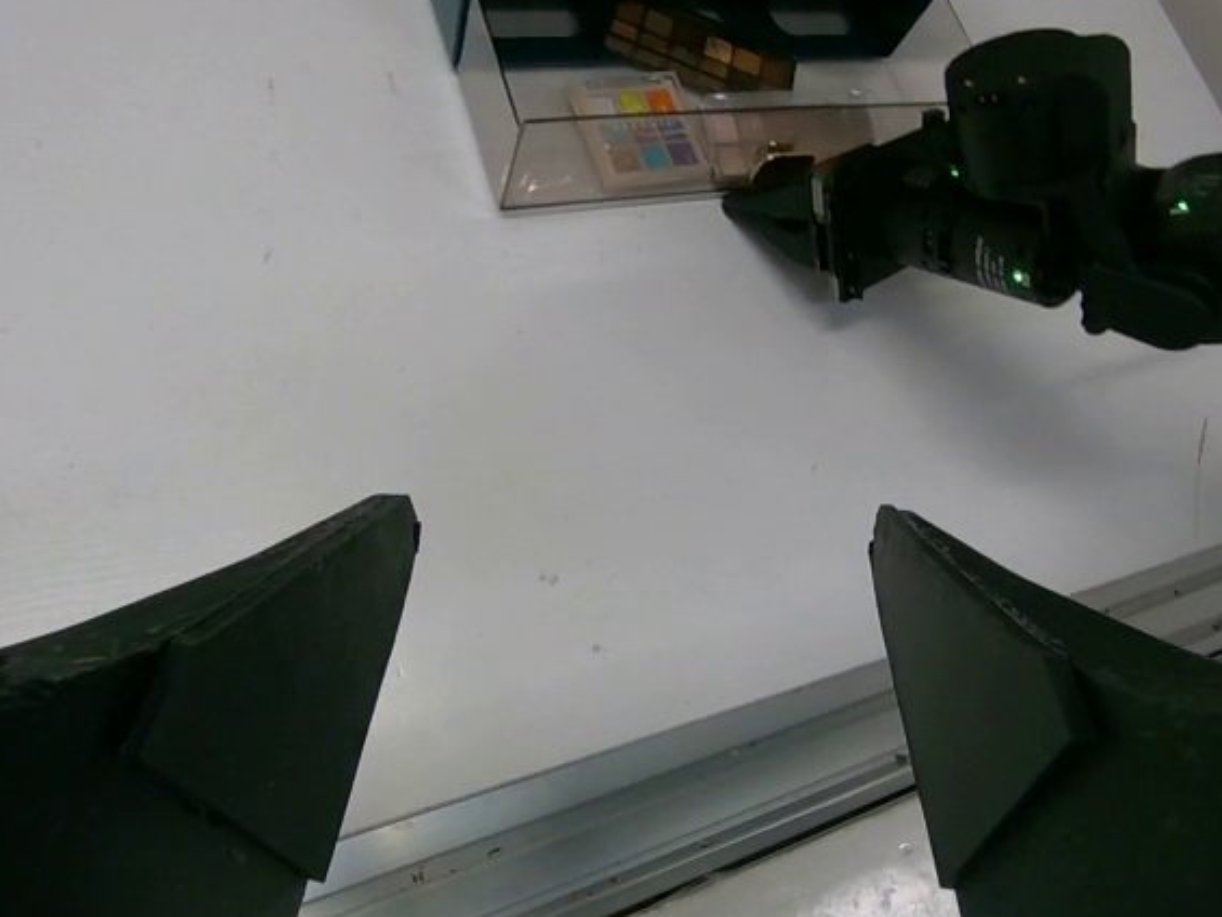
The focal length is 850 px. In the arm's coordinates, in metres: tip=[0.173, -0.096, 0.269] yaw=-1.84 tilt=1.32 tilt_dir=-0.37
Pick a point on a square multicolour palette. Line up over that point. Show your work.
Square multicolour palette: pixel (641, 145)
Spot straight below the gripper: (459, 688)
Gap right in the picture ≈ 0.066 m
Gap up in the picture ≈ 0.297 m
Picture right, in the arm's axes = (cos(yaw), sin(yaw)) = (cos(-1.84), sin(-1.84)) = (-0.266, -0.964)
Picture up, in the arm's axes = (-sin(yaw), cos(yaw)) = (0.964, -0.266)
Move = gap right * picture right + gap up * picture up = 0.066 * (-0.266, -0.964) + 0.297 * (0.964, -0.266) = (0.269, -0.143) m
Target = tip + move = (0.173, -0.096) + (0.269, -0.143) = (0.442, -0.239) m
Length of the move = sqrt(0.269^2 + (-0.143)^2) = 0.305 m
Lined up before the move (within 0.02 m)? 0.305 >= 0.02, so no
